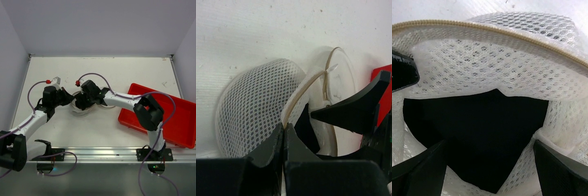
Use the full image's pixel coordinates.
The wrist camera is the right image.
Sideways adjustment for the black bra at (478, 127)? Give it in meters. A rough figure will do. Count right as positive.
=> -0.01
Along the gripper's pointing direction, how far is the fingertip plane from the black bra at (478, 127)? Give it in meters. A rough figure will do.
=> 0.01
